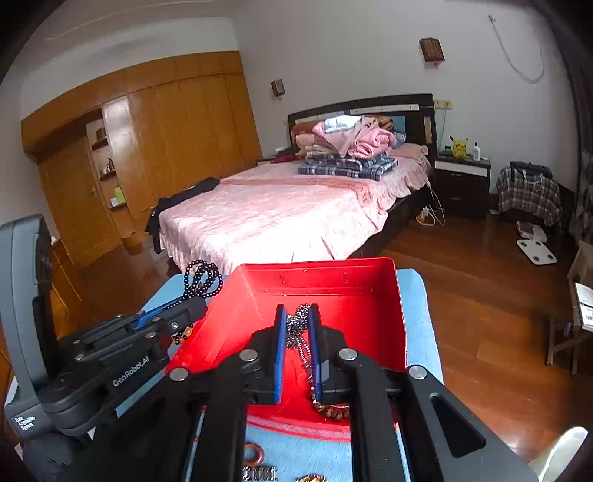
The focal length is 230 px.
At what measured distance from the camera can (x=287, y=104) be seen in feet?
8.839

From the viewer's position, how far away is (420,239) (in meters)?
1.365

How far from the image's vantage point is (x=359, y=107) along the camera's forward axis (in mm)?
2003

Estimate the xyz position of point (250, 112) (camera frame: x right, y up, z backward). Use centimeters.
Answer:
(-76.3, 232.3, -322.0)

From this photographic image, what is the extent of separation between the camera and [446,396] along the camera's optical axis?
4.9 centimetres

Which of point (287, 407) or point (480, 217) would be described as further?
point (480, 217)

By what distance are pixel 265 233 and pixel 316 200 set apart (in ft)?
1.050

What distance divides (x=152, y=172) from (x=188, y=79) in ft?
4.951

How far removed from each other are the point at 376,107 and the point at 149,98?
2.875 m

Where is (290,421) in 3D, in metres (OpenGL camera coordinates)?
(-0.005, -0.133, -0.144)

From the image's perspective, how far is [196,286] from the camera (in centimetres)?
17.6

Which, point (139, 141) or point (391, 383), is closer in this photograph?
point (391, 383)

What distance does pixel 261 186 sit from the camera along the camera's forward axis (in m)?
1.423

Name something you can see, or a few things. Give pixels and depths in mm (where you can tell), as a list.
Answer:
- brown bead bracelet (332,410)
- silver chain (300,326)
- black beads (202,278): 186 mm
- metal watch band (259,474)

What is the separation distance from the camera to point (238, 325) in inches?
13.31

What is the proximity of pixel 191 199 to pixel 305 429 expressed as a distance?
176.9 centimetres

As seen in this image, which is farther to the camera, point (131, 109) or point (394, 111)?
point (131, 109)

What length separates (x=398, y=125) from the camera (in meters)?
1.719
